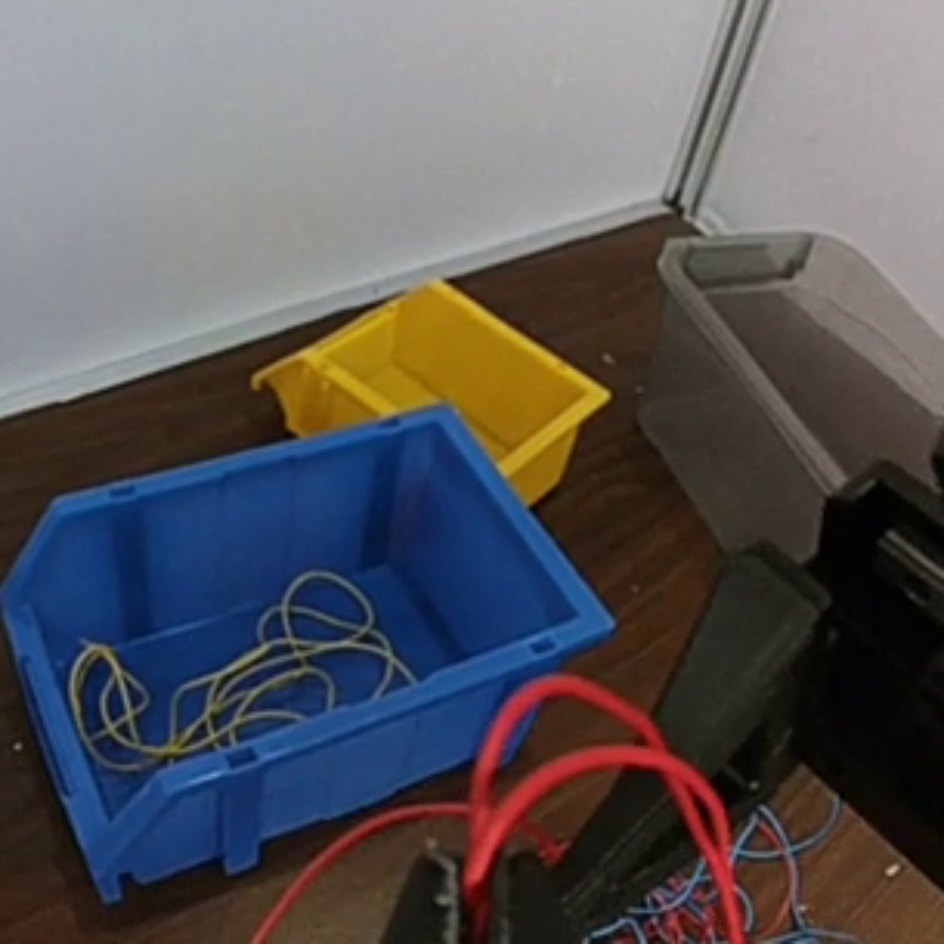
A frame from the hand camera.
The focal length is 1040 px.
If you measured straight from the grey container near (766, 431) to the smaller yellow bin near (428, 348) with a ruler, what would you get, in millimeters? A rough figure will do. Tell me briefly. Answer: Around 230 millimetres.
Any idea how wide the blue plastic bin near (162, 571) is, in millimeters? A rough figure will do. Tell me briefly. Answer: Best guess: 173 millimetres.
